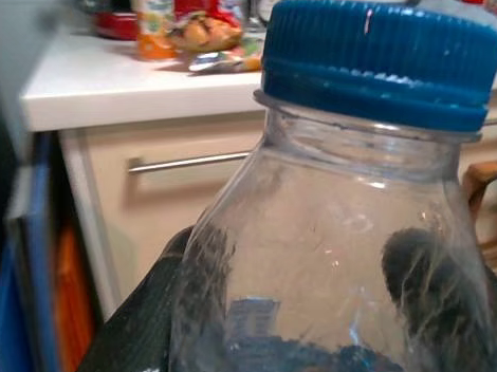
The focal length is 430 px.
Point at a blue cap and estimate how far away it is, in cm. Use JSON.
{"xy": [379, 54], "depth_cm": 5.9}
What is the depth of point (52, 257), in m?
0.45
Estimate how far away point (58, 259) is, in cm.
47.8
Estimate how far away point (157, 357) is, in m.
0.06
